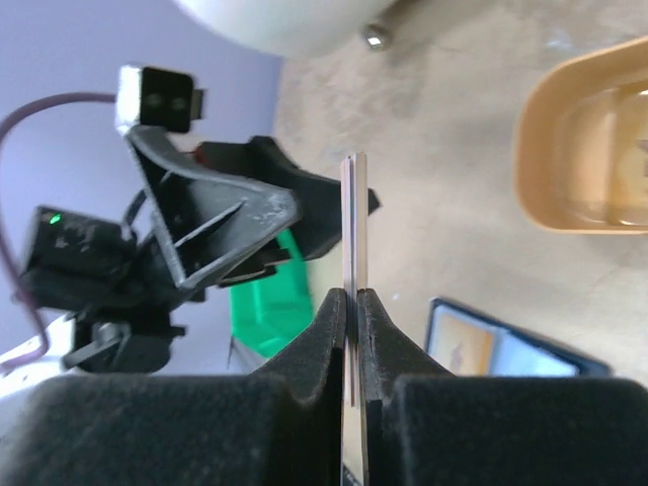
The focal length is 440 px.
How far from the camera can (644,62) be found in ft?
0.770

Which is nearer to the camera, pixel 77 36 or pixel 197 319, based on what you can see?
pixel 77 36

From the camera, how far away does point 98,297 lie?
306mm

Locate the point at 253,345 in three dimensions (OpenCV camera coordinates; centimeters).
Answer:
(-10.2, 15.1, 65.0)

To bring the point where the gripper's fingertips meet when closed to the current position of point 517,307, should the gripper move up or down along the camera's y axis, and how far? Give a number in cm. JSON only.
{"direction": "down", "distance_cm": 3.0}

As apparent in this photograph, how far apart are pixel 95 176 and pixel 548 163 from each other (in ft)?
2.214

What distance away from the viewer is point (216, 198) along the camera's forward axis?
0.240 m

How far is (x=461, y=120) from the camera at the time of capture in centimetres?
37.9

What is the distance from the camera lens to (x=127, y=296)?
1.055 ft

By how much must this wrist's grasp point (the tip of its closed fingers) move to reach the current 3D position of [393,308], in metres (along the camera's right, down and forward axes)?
(0.062, 0.050, 0.302)

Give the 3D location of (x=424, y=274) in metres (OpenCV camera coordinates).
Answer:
(0.096, 0.030, 0.411)

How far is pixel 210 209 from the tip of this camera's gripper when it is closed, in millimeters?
123

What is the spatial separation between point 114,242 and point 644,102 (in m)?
0.347

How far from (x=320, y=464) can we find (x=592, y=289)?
27.3 cm

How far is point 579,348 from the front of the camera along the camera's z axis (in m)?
0.273

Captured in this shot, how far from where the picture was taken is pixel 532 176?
284mm

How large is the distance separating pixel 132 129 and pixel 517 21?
0.289 metres

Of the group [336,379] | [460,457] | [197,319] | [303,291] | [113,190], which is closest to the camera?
[460,457]

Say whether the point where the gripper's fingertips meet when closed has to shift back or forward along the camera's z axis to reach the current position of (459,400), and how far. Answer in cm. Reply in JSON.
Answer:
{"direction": "back", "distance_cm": 11.7}

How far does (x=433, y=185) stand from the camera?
1.329ft

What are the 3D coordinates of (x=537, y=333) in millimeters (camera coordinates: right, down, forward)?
(152, 65, 301)

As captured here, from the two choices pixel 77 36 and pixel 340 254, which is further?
pixel 77 36

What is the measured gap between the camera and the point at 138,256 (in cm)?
32.1

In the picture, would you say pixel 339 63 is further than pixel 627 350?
Yes

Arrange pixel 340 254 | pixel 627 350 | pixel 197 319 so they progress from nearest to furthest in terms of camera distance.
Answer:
pixel 627 350 < pixel 340 254 < pixel 197 319

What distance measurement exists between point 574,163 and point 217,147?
0.244 meters

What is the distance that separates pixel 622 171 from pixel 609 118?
0.118 feet
